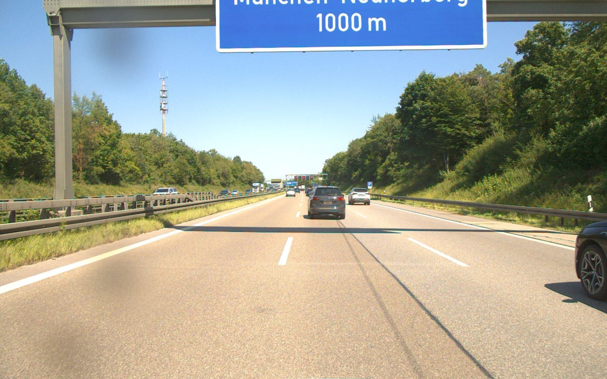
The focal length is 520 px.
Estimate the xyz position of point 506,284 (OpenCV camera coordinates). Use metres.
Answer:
(3.33, 1.48, 8.52)

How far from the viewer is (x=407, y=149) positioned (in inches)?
2848

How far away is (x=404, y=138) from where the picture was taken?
227 ft

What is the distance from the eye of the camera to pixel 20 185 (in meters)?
56.7

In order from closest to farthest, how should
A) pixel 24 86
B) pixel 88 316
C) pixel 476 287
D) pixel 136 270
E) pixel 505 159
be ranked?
pixel 88 316 → pixel 476 287 → pixel 136 270 → pixel 505 159 → pixel 24 86

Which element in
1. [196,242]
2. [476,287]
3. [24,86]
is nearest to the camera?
[476,287]

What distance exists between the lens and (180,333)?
18.3ft

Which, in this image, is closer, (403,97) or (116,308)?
(116,308)

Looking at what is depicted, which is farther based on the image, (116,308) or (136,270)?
(136,270)

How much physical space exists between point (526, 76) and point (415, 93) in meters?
27.6

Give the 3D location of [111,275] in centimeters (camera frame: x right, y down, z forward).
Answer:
(-330, 142, 896)

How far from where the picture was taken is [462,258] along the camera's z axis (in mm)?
11603

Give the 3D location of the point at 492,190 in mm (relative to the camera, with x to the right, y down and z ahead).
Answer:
(15288, 99, 42015)

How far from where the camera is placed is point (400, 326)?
5784mm

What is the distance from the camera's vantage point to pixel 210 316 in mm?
6246

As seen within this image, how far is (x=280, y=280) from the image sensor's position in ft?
28.3

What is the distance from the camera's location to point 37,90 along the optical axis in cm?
7073

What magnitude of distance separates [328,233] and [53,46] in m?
10.1

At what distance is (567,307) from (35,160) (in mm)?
63107

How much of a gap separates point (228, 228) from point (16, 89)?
183 feet

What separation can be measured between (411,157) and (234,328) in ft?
218

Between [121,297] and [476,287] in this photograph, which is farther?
[476,287]

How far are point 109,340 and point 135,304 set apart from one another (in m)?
1.73
